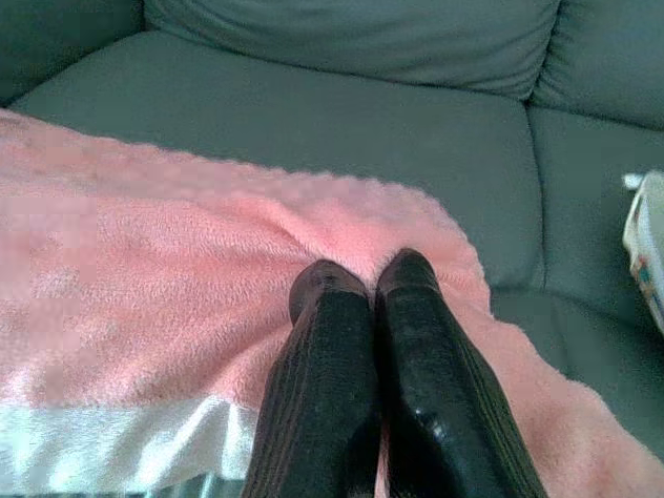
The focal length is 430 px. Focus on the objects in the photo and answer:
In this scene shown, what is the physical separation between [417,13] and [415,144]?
0.531ft

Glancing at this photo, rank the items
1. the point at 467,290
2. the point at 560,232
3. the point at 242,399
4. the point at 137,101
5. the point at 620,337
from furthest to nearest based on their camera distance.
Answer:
the point at 137,101, the point at 560,232, the point at 620,337, the point at 467,290, the point at 242,399

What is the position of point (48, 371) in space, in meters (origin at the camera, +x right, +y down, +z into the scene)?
(-0.068, 0.029, 0.101)

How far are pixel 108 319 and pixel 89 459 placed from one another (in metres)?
0.034

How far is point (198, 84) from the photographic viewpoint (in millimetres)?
472

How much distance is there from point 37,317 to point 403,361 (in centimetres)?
9.5

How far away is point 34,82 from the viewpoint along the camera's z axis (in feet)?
1.497

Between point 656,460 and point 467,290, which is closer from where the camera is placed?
point 656,460

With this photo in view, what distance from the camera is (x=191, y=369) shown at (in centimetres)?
9.8

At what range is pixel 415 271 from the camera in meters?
0.084

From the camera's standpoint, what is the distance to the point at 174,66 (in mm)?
494

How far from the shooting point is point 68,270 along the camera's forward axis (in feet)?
0.371

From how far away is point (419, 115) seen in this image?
46.3cm

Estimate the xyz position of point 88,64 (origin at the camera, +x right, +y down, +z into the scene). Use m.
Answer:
(-0.281, -0.213, 0.482)

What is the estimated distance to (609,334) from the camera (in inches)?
12.13

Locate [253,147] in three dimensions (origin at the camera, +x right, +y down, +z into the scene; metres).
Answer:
(-0.075, -0.097, 0.406)

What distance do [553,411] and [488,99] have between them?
0.482 metres

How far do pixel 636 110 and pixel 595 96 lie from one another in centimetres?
4.8

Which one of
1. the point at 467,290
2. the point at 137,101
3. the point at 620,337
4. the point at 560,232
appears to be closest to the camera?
the point at 467,290

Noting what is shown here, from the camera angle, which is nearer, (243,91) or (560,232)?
(560,232)

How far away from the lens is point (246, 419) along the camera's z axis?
94 millimetres

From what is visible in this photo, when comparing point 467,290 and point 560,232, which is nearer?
point 467,290

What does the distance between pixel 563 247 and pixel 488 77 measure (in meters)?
0.248
